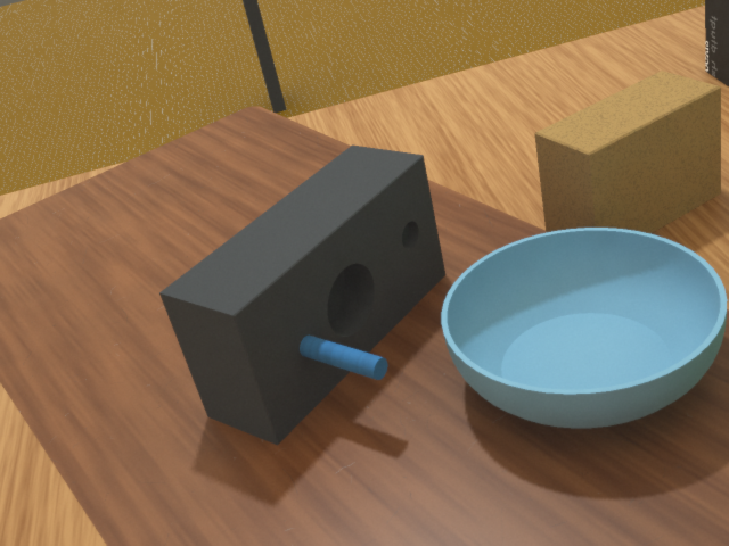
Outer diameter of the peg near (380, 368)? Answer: 0.9 centimeters
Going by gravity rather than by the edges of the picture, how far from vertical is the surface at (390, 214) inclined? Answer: 0 degrees
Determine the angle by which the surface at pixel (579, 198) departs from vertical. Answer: 0 degrees
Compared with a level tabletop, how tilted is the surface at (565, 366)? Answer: 0 degrees
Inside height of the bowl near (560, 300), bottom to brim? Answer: 3.1 centimeters
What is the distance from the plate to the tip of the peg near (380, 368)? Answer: 3.7 centimeters
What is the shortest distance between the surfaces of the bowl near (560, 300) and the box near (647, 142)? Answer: 2.0 centimeters
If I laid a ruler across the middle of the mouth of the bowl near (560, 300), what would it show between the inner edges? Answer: 10.1 centimeters
